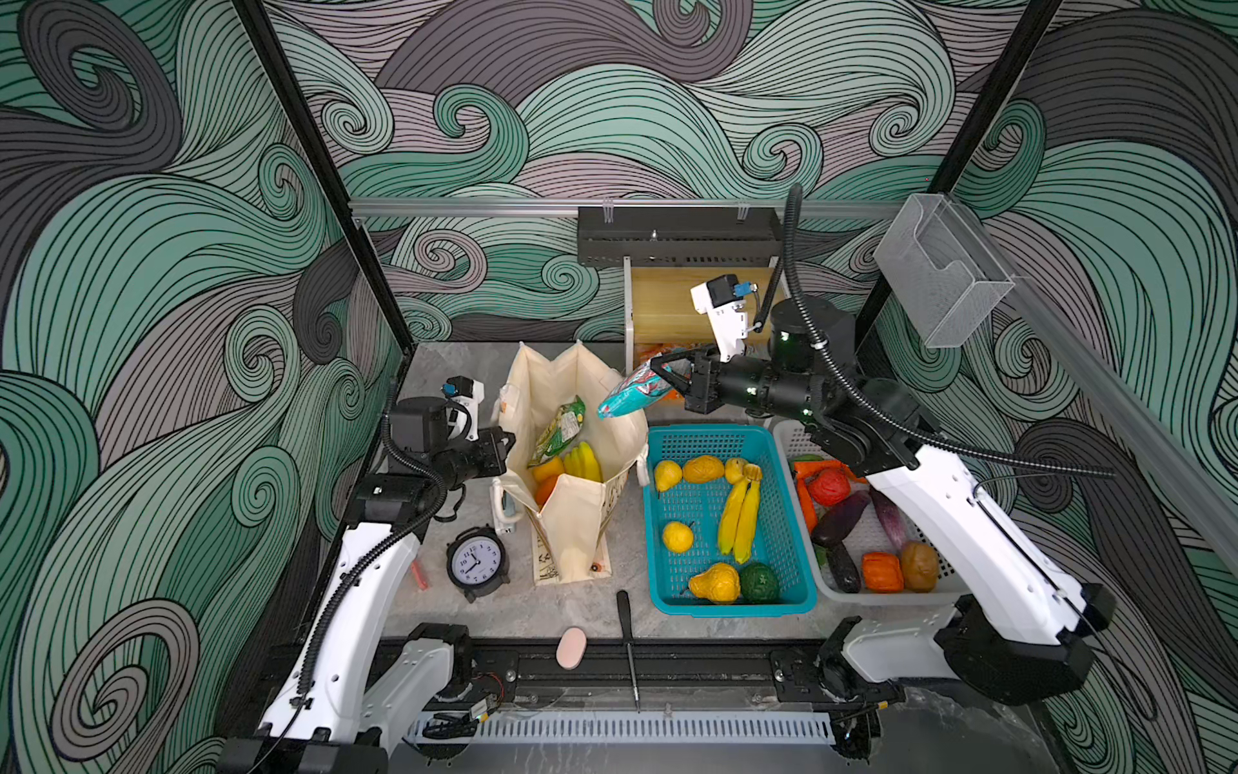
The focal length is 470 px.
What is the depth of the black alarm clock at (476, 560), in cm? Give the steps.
Endpoints: (448, 575), (504, 545)
True size ≈ 10.8 cm
Apparent size = sqrt((504 - 448)^2 + (575 - 545)^2) = 64 px
Depth = focal length * true size / apparent size = 470 * 10.8 / 64 = 79.3 cm
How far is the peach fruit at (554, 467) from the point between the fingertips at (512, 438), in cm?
19.9
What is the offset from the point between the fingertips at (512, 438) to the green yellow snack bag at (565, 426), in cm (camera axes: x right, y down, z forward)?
6.7, -0.2, 18.8
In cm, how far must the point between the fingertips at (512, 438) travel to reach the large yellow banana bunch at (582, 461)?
20.9
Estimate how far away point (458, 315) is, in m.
1.20
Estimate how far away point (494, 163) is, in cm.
91.8
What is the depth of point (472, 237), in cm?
104.4
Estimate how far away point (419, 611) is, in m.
0.82
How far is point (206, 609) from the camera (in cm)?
65.9
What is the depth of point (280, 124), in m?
0.81
